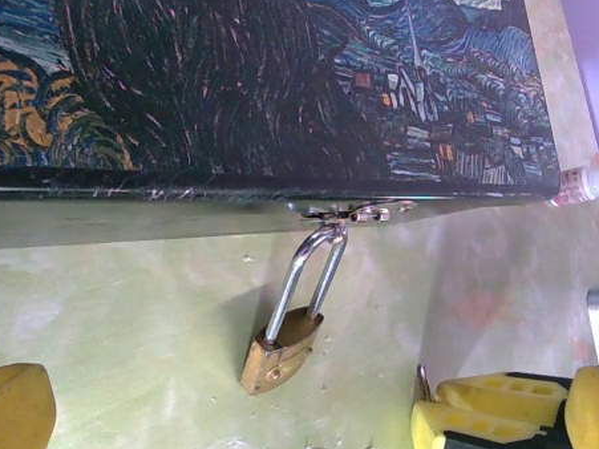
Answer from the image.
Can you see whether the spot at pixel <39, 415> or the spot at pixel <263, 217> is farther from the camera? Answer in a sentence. The spot at pixel <263, 217> is deeper.
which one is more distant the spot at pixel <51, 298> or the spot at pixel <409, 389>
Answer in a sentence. The spot at pixel <409, 389> lies farther out.
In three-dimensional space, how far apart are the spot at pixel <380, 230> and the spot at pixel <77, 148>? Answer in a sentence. My estimate is 20.6 cm.
